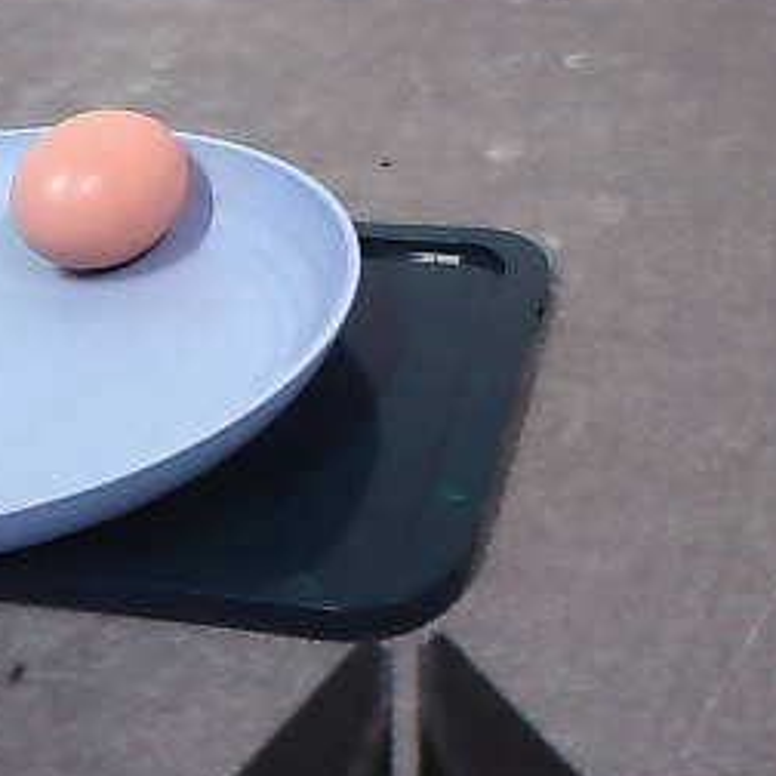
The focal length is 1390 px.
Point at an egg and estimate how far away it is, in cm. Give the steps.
Position in the image: (103, 186)
Endpoints: (36, 251), (164, 123)
Size in pixels = sqrt((164 - 36)^2 + (251 - 123)^2) = 181 px
True size: about 5.4 cm
Depth = focal length * true size / size in pixels = 1390 * 5.4 / 181 = 41.5 cm
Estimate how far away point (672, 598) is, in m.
0.29
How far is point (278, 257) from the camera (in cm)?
39.6
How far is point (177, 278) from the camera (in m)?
0.40
